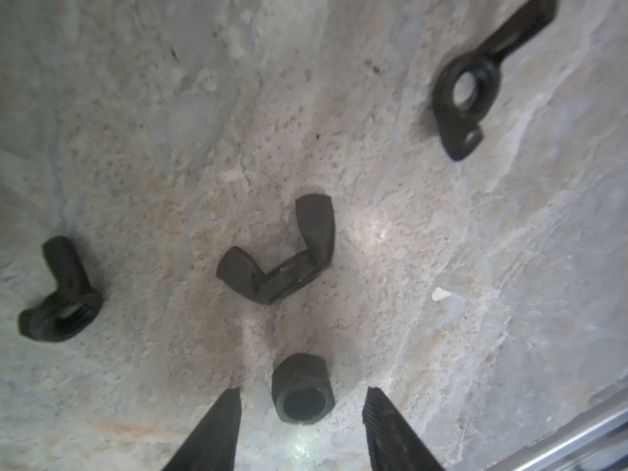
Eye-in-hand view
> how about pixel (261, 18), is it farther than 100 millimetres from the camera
No.
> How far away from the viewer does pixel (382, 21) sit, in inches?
Roughly 2.7 inches.
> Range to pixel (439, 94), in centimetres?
Roughly 7.3 centimetres.
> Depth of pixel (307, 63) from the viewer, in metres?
Roughly 0.069 metres.
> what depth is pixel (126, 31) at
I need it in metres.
Roughly 0.062 metres.
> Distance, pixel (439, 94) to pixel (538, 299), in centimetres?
Roughly 8.1 centimetres.
